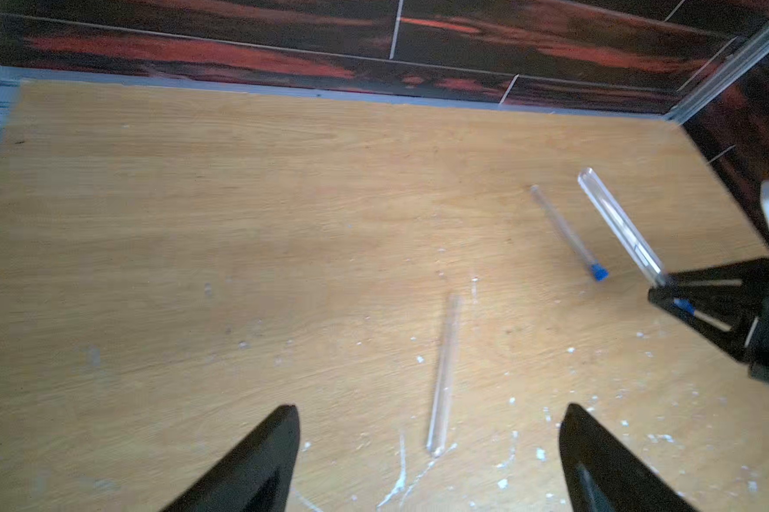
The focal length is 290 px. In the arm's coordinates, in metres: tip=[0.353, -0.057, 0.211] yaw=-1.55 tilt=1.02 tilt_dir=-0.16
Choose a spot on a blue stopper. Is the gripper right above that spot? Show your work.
Blue stopper: at (601, 273)
Going straight down, the gripper lands at: (363, 430)
Error right in the image ≈ 0.309 m
Error up in the image ≈ 0.179 m
Image right, in the arm's axes = (cos(yaw), sin(yaw)) = (cos(-1.55), sin(-1.55)) = (0.021, -1.000)
Image up, in the arm's axes = (-sin(yaw), cos(yaw)) = (1.000, 0.021)
Move = error right × image right + error up × image up = 0.309 × (0.021, -1.000) + 0.179 × (1.000, 0.021) = (0.185, -0.305) m
Target = tip + move = (0.353, -0.057) + (0.185, -0.305) = (0.538, -0.362) m
Distance to move = √(0.185² + (-0.305)²) = 0.357 m
Lined up (within 0.02 m)? 0.357 ≥ 0.02, so no
